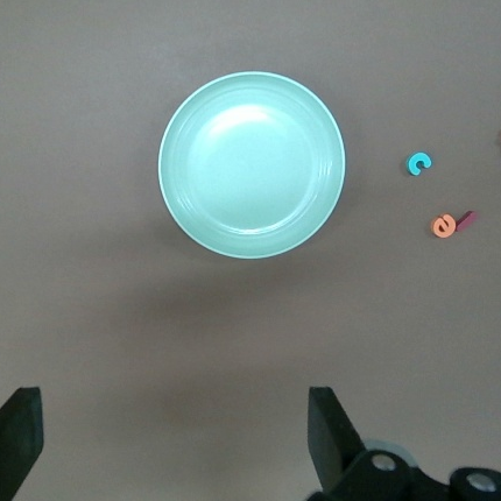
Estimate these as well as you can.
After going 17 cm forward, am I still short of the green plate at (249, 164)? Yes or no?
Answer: yes
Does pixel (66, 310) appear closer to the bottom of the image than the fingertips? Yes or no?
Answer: no
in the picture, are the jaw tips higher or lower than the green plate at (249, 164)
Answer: lower
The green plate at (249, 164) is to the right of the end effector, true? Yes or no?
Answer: yes
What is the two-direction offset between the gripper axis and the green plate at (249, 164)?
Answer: right: 5.8 cm and up: 10.0 cm
